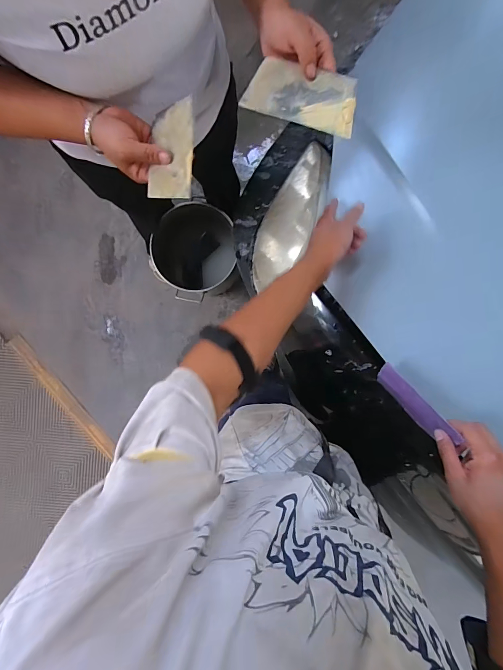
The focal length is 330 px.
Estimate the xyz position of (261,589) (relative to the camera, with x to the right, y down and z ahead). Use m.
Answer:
(0.006, 0.167, 0.217)

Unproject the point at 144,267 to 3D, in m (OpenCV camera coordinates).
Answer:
(-0.466, -0.291, 1.434)

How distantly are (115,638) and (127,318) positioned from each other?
1406 mm

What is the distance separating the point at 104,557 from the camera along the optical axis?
18.0 centimetres

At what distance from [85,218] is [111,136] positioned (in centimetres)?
116.8

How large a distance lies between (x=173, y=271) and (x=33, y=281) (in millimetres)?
734

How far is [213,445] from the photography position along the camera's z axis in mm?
300

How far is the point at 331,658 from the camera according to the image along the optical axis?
0.187 meters

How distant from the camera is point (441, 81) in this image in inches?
27.15

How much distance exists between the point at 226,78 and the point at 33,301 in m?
1.302

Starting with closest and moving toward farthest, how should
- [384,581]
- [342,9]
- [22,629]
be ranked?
[22,629], [384,581], [342,9]

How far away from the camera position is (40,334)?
4.823 ft

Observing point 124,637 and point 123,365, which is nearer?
point 124,637

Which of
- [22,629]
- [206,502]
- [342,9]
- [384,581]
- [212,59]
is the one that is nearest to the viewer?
[22,629]

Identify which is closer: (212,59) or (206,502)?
(206,502)

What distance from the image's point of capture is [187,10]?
0.377 m

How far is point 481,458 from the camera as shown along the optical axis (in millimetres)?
401

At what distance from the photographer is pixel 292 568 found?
252 mm

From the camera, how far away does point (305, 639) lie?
0.629ft

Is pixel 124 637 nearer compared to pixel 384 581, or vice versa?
pixel 124 637

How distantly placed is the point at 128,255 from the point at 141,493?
4.574 feet

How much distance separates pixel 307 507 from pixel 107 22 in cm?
53.9

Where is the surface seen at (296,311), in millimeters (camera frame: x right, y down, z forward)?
(59, -31, 434)
